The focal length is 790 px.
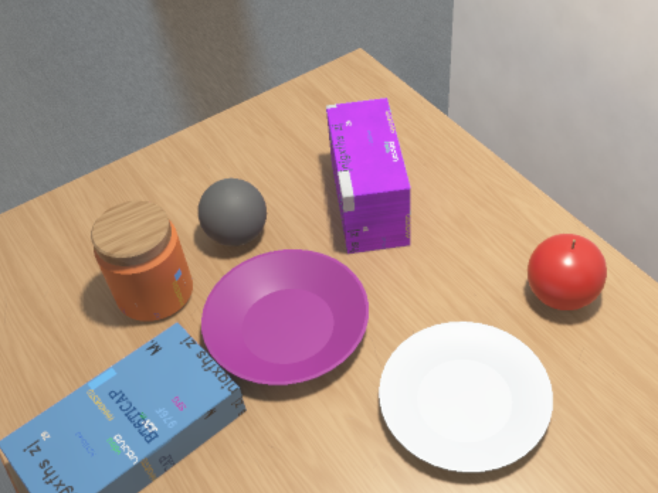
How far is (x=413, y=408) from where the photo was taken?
2.148ft

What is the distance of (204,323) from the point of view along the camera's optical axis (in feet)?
2.33

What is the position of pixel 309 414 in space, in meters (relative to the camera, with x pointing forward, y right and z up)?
(0.667, -0.016, -0.142)

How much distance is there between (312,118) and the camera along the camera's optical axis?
0.92 meters

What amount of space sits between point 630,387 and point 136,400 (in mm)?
410

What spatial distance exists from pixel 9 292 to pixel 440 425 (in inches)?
17.10

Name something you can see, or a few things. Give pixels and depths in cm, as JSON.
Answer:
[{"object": "ball", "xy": [231, 211], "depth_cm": 75.0}, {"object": "plate", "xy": [285, 316], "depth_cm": 73.1}, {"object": "jar", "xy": [142, 259], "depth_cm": 68.2}, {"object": "box", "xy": [369, 176], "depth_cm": 73.6}]

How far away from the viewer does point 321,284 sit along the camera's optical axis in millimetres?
747

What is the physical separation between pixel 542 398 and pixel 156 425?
12.26 inches

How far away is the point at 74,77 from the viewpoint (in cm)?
254.5

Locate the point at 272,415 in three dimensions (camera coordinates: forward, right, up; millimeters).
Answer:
(669, -47, -143)

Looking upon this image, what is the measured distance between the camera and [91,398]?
2.128 feet

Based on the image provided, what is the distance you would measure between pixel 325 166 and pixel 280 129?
8.3 cm

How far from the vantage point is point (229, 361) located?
68.4 cm

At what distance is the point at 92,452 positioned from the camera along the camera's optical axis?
616 mm
